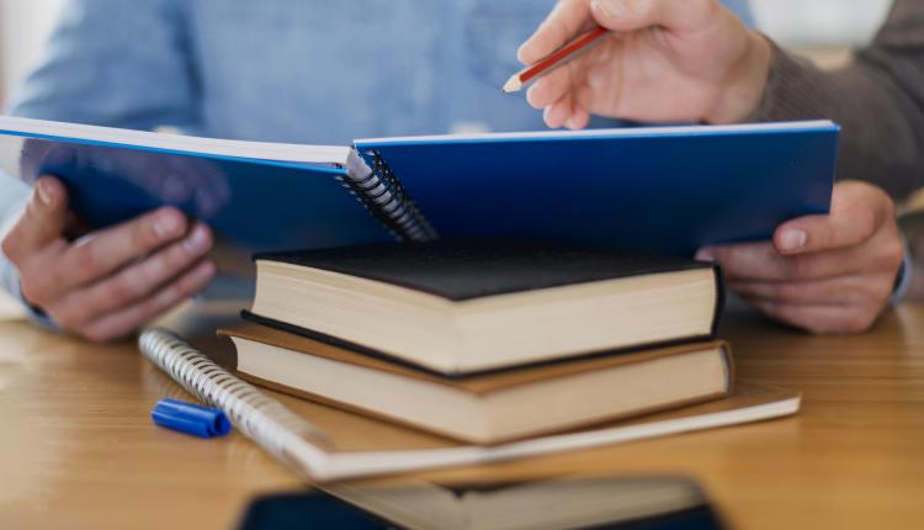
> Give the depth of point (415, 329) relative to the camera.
0.570 meters.
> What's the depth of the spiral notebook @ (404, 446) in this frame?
0.545 meters.
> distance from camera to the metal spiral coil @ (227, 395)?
0.606 meters.
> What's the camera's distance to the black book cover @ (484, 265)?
0.613 meters.
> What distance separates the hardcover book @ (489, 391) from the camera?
0.535 meters.
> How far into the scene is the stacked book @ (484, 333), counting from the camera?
0.553 meters.
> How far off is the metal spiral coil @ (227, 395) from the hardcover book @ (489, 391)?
0.129 meters.
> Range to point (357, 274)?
0.597 meters.
